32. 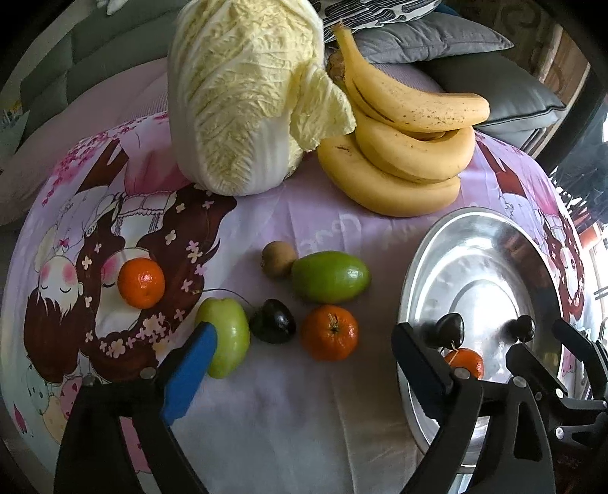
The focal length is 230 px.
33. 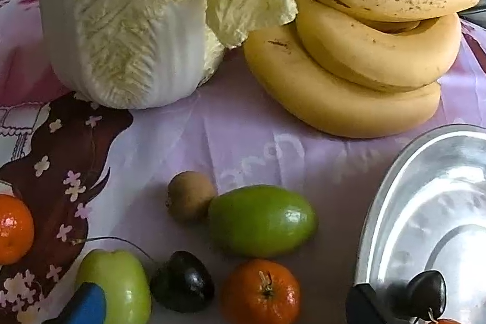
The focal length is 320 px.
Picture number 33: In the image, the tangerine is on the left.
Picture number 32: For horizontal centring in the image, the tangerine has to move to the right.
